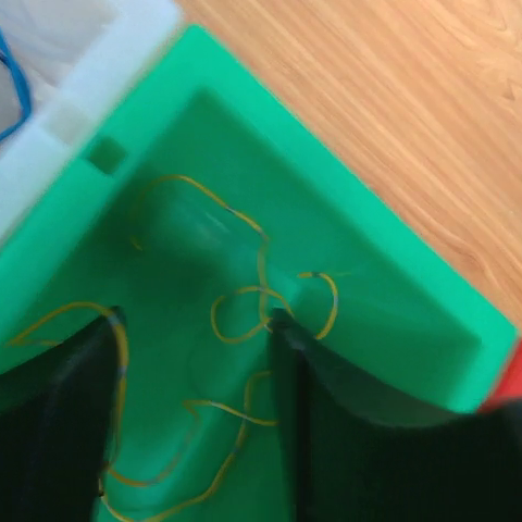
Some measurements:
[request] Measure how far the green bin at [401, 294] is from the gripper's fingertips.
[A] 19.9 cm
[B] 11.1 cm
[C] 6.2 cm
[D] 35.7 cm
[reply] C
